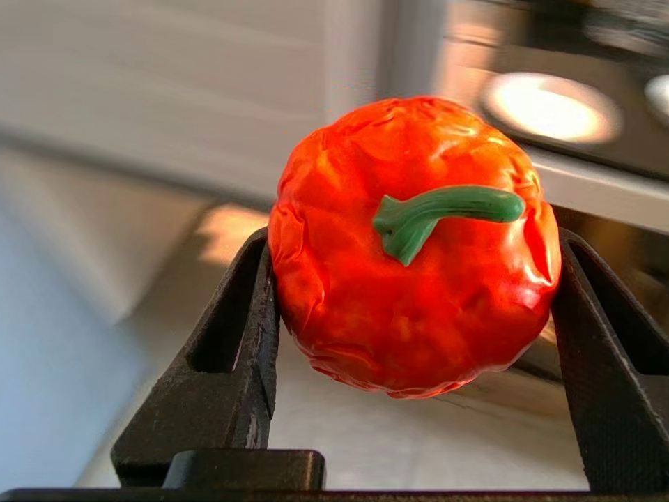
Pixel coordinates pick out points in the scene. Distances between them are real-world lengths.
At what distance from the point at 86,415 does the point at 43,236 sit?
404 millimetres

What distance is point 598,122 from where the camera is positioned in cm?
42.1

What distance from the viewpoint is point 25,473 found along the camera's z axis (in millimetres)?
819

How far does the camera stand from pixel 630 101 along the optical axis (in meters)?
0.442

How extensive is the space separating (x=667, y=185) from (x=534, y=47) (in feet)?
0.749

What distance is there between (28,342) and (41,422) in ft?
0.560

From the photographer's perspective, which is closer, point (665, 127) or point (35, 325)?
point (665, 127)

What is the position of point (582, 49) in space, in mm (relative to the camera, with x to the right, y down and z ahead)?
(292, -238, 497)

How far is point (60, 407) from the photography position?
0.856 metres

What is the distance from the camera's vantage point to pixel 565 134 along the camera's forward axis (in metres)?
0.411

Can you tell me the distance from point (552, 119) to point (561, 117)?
0.40 inches

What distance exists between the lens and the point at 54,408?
0.842 metres

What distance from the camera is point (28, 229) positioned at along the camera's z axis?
70.2cm

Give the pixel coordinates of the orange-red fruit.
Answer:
[412,307]

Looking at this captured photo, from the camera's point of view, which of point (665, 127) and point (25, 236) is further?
point (25, 236)

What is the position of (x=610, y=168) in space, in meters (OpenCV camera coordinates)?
(0.256, -0.077, 0.390)

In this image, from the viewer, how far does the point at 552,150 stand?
0.404m
